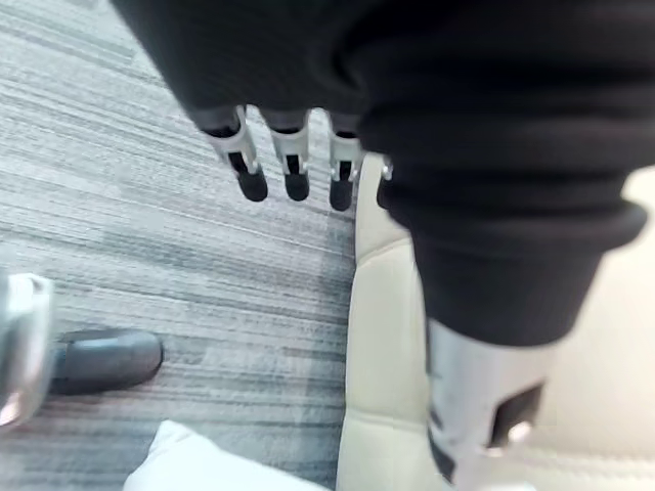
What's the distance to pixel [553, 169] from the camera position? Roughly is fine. The z-distance from the camera to pixel [553, 169] is 4 cm.
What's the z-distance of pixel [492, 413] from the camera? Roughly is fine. Along the camera's viewing axis, pixel [492, 413] is 8 cm out.
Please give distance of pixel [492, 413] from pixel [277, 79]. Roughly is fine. The vector from pixel [492, 413] to pixel [277, 79] has a length of 10 cm.
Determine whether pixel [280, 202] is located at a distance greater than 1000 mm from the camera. No
